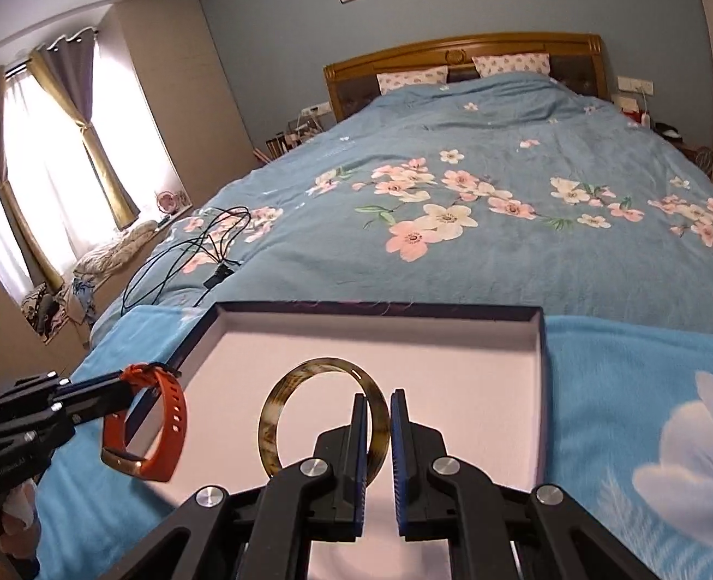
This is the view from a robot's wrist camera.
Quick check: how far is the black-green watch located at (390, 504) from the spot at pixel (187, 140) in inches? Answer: not in frame
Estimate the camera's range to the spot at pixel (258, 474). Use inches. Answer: 7.5
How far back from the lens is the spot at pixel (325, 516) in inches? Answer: 2.4
